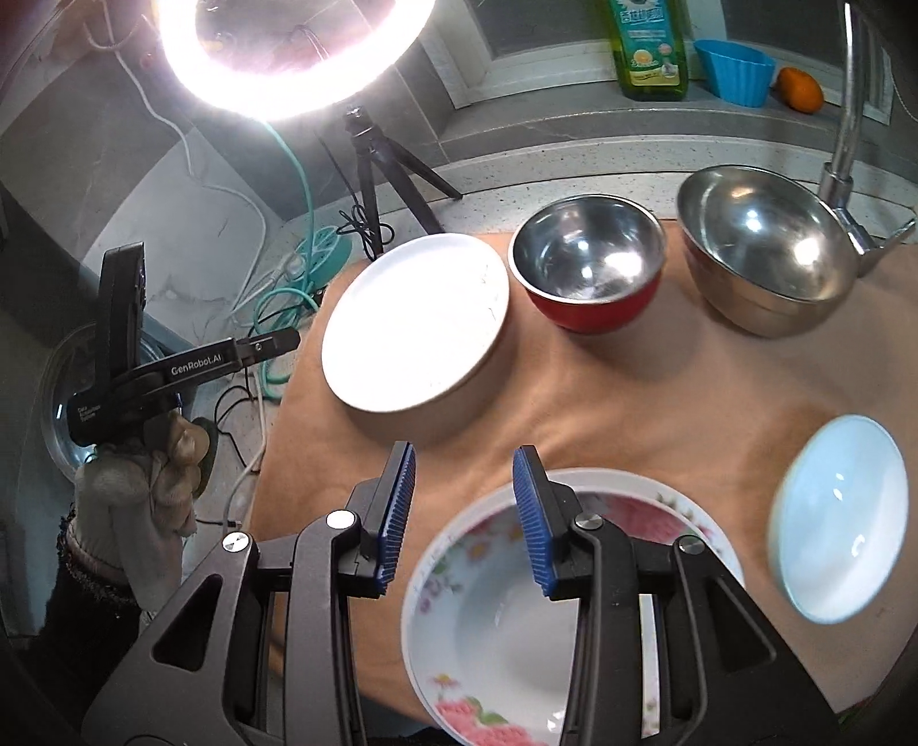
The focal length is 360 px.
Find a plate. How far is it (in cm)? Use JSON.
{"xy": [419, 319], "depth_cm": 31.8}
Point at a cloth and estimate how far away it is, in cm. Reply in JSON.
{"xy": [683, 400], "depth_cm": 19.4}
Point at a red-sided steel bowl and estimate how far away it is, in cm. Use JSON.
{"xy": [588, 257], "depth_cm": 25.3}
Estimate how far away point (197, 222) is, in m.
0.416
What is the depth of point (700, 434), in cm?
18.0
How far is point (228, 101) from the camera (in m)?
0.206
